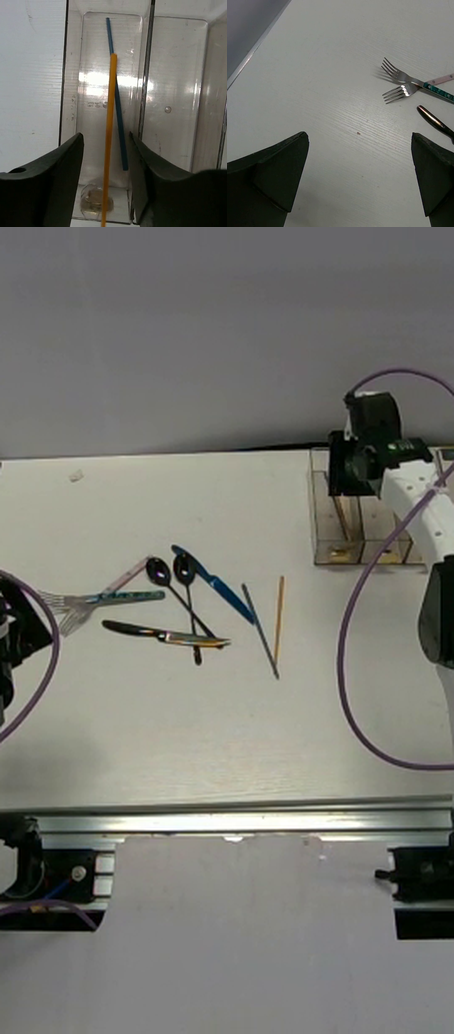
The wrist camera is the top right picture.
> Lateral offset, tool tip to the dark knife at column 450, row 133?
right by 17.5 cm
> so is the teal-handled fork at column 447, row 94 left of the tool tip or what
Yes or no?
no
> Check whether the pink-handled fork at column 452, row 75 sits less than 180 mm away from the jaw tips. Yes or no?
no
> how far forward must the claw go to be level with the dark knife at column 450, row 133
12.8 cm
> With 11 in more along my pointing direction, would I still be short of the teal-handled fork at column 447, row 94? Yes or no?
no
